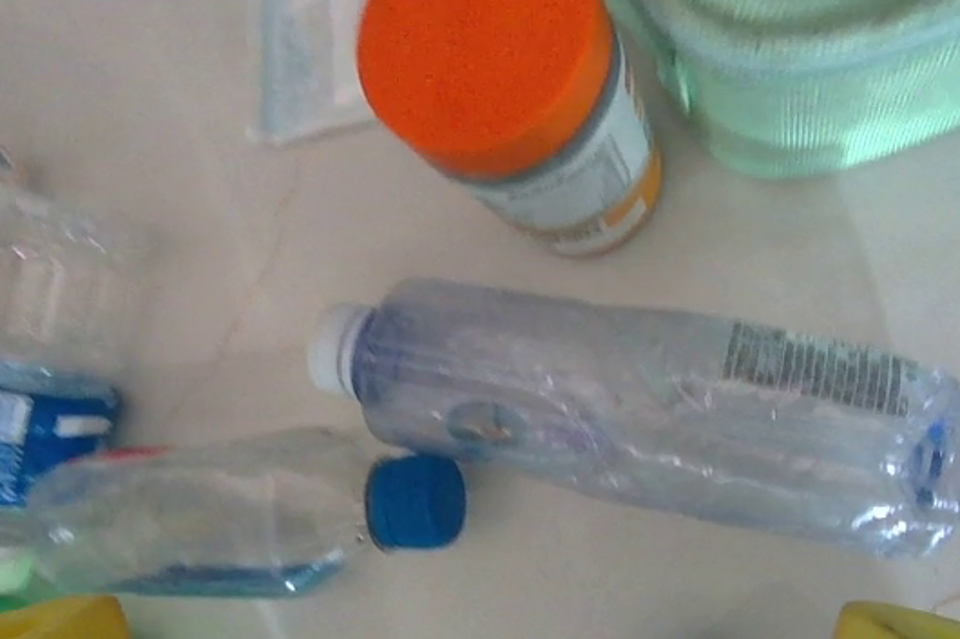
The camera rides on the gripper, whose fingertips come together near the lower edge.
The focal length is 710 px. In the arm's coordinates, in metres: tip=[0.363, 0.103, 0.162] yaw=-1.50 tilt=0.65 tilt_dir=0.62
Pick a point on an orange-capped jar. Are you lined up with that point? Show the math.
Orange-capped jar: at (500, 71)
Spot straight below the gripper: (641, 515)
Offset right in the picture ≈ -0.009 m
Offset up in the picture ≈ 0.095 m
Picture right, in the arm's axes = (cos(yaw), sin(yaw)) = (cos(-1.50), sin(-1.50)) = (0.071, -0.997)
Picture up, in the arm's axes = (-sin(yaw), cos(yaw)) = (0.997, 0.071)
Move = offset right × picture right + offset up × picture up = -0.009 × (0.071, -0.997) + 0.095 × (0.997, 0.071) = (0.094, 0.016) m
Goal = tip + move = (0.363, 0.103) + (0.094, 0.016) = (0.457, 0.119) m
Length of the move = √(0.094² + 0.016²) = 0.095 m
Lined up (within 0.02 m)? 0.095 ≥ 0.02, so no
